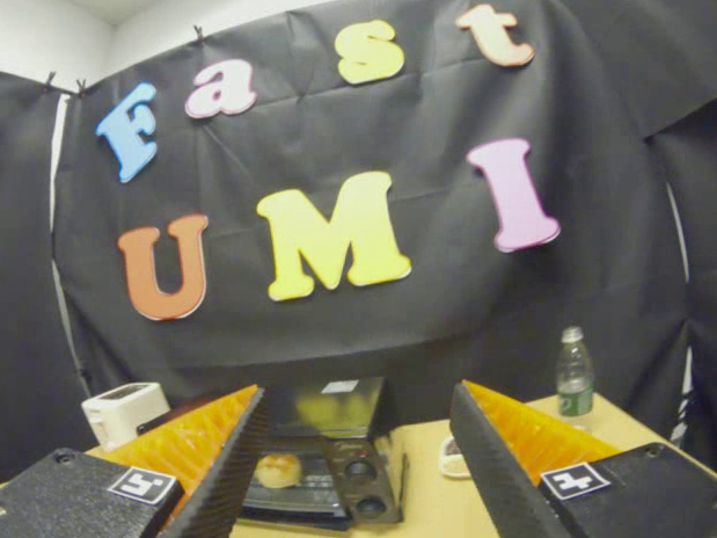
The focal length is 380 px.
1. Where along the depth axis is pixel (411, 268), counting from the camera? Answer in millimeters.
871
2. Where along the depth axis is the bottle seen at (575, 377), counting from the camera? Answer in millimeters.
480
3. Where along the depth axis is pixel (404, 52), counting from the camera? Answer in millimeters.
910
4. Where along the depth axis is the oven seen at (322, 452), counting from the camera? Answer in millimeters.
384
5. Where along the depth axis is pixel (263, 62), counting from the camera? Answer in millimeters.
972
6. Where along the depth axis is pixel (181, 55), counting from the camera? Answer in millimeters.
1009
